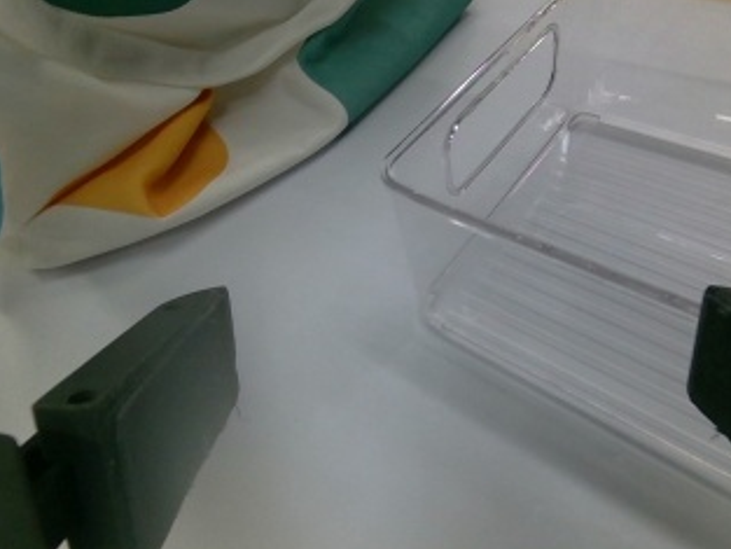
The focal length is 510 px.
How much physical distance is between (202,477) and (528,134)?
22.0 cm

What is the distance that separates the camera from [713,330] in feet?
0.27

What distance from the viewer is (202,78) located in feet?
0.93

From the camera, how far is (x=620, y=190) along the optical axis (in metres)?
0.23

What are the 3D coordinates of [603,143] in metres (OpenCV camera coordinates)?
(0.121, -0.067, 0.247)

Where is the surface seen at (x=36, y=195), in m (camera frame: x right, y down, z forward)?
(-0.151, -0.037, 0.248)

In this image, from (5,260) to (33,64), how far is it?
3.74 inches

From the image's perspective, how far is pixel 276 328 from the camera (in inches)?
8.82

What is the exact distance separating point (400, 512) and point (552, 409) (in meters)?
0.06

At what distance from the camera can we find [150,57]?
0.27m

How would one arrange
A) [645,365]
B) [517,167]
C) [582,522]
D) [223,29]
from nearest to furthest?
1. [582,522]
2. [645,365]
3. [517,167]
4. [223,29]

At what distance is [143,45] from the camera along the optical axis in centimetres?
26.4

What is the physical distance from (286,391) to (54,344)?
119mm

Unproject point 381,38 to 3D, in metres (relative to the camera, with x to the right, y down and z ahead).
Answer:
(0.010, -0.140, 0.301)

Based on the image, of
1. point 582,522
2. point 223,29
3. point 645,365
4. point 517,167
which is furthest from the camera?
point 223,29

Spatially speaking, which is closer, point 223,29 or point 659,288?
point 659,288

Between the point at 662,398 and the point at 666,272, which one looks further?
the point at 666,272

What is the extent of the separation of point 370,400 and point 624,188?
0.497 feet

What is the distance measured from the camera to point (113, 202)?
25.7cm

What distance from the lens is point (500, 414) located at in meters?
0.18

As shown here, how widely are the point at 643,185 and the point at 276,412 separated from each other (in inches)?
7.47

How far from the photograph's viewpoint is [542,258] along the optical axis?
0.21 m

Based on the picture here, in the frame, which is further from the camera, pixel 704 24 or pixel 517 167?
pixel 704 24
